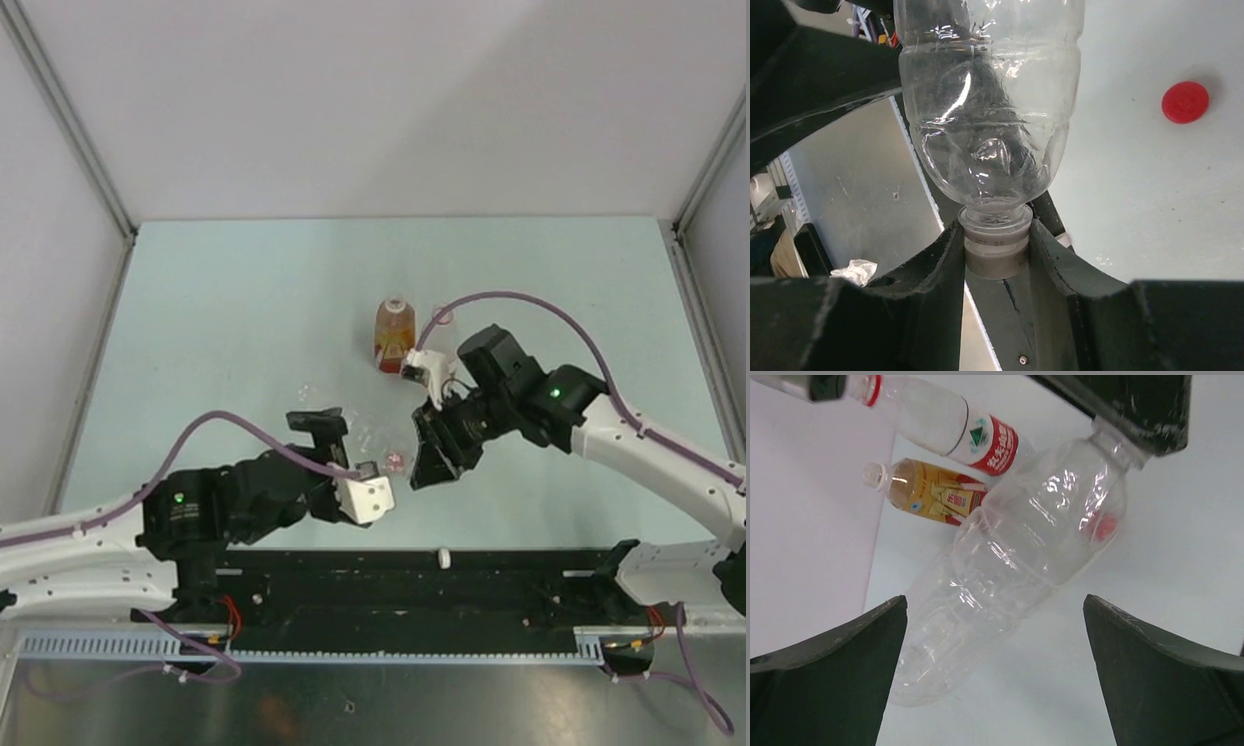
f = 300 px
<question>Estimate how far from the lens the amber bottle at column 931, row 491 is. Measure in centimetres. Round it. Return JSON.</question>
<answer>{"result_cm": 36}</answer>
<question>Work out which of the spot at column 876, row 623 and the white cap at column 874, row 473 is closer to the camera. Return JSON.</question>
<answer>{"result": "spot at column 876, row 623"}</answer>
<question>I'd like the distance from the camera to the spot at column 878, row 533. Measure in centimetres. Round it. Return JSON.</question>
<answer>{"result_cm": 72}</answer>
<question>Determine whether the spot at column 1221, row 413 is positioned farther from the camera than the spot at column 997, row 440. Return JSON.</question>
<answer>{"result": false}</answer>
